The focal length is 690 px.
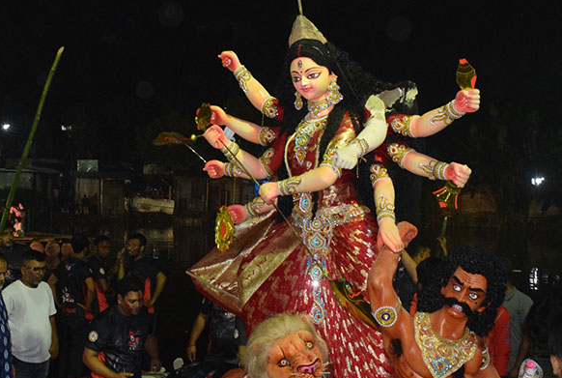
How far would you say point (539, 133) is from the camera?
37620 mm

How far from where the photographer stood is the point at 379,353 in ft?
13.2

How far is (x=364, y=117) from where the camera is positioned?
4.35m

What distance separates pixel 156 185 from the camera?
41.2 m

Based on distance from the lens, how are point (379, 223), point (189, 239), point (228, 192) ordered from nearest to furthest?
point (379, 223), point (189, 239), point (228, 192)

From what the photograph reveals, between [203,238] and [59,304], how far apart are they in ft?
65.2

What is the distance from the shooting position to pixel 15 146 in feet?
190

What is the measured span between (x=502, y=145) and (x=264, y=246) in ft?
114

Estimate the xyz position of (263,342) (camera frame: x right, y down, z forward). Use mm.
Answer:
(-95, 809, 3637)

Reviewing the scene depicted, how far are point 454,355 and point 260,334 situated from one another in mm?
998

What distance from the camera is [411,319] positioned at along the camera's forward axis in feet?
11.4

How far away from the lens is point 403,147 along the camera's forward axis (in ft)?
14.1

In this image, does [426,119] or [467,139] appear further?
[467,139]

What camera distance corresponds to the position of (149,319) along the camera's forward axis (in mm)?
6357

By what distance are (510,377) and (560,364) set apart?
2.89m

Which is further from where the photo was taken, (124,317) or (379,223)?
(124,317)

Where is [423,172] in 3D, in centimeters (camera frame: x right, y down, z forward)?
(85, -10, 415)

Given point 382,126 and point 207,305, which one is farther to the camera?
point 207,305

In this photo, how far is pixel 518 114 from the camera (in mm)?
37798

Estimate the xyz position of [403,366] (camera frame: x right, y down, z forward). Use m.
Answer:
(0.62, 0.90, 3.52)

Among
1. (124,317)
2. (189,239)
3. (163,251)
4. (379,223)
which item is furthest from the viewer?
(189,239)

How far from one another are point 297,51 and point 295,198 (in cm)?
93

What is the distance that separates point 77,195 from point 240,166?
120ft
